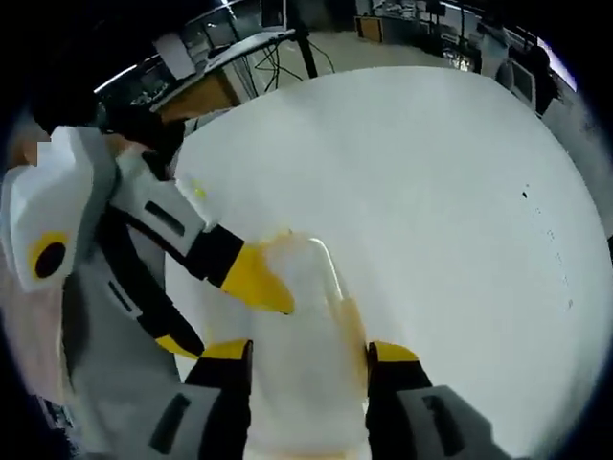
Q1. How far is the surface at 305,267 away from the surface at 313,124? I need it in centimetres. Digits only.
A1. 25.3

Q2. How far is the surface at 364,199 from where the picture was taken? I need it in centimetres. Digits only.
A2. 22.9

Q3. Of the surface at 233,314 and the surface at 237,96, which is a longer way from the camera?
A3. surface at 237,96

Q4. Work out how far the surface at 305,267 is from the camera's viewpoint. I need it in centimetres. Digits only.
A4. 21.4

Q5. How much distance separates the camera from the surface at 313,124? I need it in centimetres. Digits only.
A5. 30.6

Q6. Could you estimate how far the surface at 413,266 is from the camera? I need it in centimetres. Digits only.
A6. 18.9

Q7. Range to the surface at 405,257? I need it in centimetres. Digits only.
A7. 19.4

Q8. From the surface at 405,257, how far is the surface at 364,199? I need it in centimetres. Digits only.
A8. 8.3

